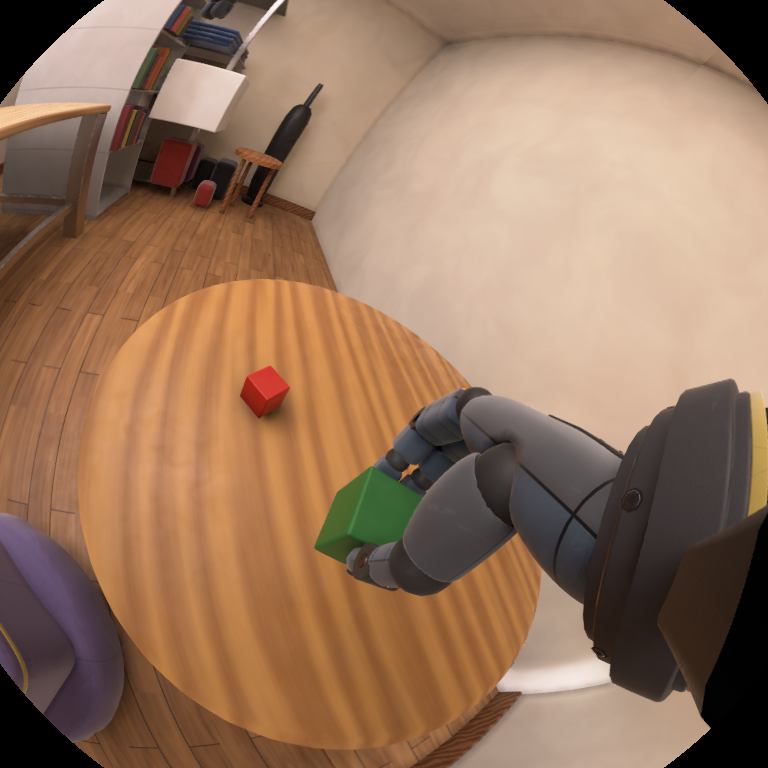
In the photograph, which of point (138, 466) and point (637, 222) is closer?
point (138, 466)

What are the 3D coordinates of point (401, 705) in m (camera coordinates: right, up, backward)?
(0.019, -0.358, -0.172)

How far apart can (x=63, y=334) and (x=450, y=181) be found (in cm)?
199.2

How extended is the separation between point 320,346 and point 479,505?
0.474 m

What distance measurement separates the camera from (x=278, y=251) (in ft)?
6.395

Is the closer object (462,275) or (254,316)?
(254,316)

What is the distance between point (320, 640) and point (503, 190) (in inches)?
60.65

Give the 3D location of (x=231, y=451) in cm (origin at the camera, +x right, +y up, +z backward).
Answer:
(-17.3, -7.7, -28.7)

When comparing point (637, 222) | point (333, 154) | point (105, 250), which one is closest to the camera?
point (637, 222)

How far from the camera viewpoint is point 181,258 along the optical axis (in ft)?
4.130

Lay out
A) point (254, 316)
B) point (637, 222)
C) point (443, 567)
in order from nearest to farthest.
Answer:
point (443, 567), point (254, 316), point (637, 222)

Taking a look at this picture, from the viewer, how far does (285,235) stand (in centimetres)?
221.8

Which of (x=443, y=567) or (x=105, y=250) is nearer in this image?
(x=443, y=567)

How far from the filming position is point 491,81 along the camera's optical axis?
1039 mm

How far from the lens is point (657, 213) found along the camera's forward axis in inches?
20.49

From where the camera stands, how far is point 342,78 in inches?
63.49

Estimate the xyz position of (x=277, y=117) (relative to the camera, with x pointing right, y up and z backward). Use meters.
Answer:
(-1.034, 2.586, -1.781)

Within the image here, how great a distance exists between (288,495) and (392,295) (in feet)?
4.627

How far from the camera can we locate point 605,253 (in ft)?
2.292

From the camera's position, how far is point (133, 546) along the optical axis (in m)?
0.157

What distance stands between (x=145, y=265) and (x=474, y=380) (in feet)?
5.701

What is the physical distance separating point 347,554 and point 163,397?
0.944 feet

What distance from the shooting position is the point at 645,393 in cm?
59.3
